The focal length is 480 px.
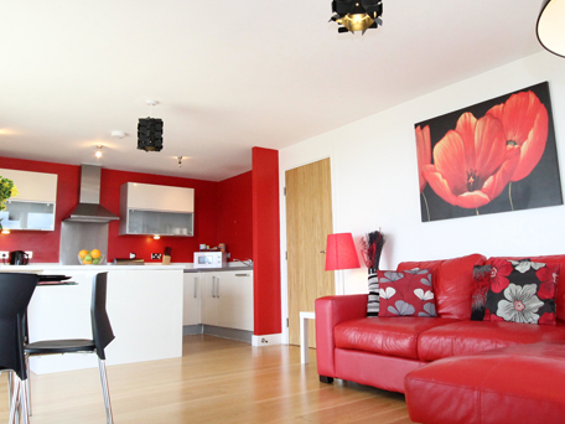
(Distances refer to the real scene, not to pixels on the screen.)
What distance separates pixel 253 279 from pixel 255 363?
1.48 meters

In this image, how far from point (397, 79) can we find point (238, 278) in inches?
134

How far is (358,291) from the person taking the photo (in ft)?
16.4

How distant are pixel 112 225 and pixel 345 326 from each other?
4.91m

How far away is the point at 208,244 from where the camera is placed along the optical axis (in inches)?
327

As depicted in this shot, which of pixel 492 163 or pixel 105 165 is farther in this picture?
pixel 105 165

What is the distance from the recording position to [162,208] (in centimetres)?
748

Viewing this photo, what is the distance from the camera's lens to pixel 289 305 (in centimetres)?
591

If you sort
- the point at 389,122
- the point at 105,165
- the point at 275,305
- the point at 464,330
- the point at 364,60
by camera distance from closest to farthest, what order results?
the point at 464,330 < the point at 364,60 < the point at 389,122 < the point at 275,305 < the point at 105,165

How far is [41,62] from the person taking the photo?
12.4 feet

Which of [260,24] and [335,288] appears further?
[335,288]

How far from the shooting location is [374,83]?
4306mm

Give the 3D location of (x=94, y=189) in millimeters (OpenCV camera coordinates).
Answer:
(-2820, -343, 7112)

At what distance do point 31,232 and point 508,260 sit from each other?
6.09m

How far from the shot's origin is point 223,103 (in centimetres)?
476

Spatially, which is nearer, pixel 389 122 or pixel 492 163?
pixel 492 163

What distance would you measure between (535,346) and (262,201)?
433cm

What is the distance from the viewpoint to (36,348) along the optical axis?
93.1 inches

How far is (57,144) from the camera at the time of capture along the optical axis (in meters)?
6.06

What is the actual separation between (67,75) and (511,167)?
376cm

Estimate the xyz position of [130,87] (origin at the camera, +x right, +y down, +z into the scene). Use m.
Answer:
(-1.39, -1.14, 4.34)

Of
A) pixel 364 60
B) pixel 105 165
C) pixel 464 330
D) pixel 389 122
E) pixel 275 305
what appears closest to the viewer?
pixel 464 330

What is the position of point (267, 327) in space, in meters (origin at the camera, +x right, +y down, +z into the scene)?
(-0.19, 1.42, 5.84)
